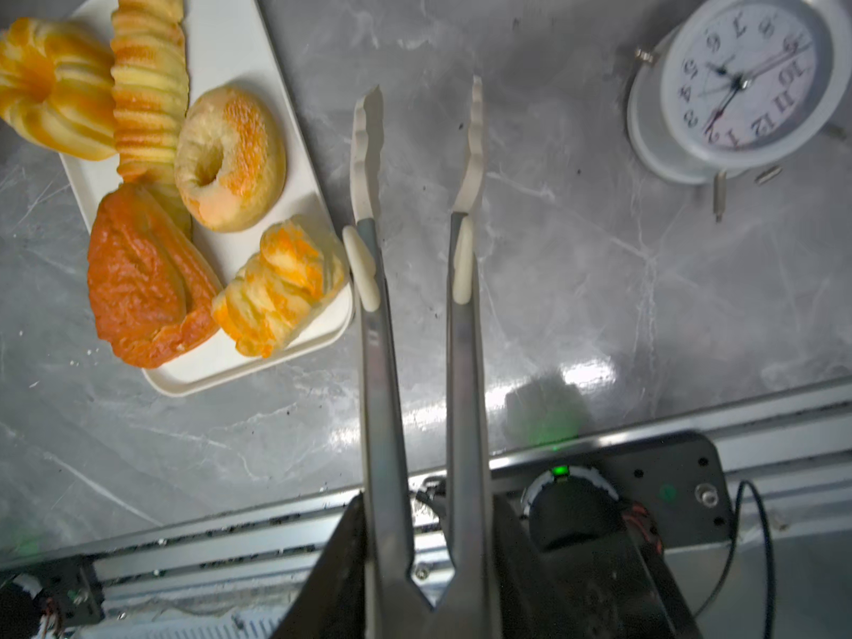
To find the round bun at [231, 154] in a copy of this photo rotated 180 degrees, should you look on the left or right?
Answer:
Right
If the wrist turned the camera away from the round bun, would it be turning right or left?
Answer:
Right
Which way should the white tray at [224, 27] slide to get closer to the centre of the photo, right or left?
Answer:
Right
